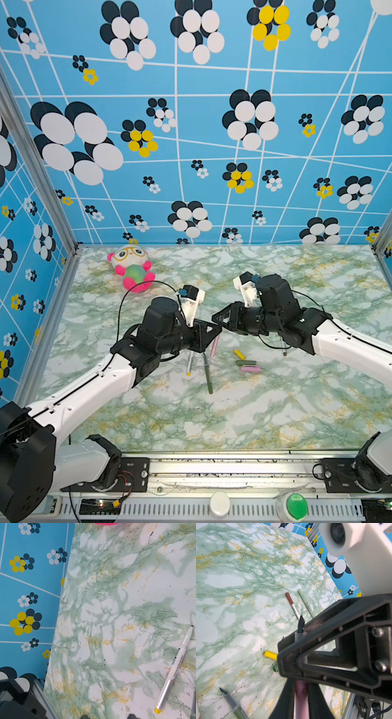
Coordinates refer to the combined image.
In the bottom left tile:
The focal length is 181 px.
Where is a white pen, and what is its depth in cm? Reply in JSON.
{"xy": [174, 669], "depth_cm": 25.4}
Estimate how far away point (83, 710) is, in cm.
42.2
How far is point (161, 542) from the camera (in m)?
0.306
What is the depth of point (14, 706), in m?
0.121
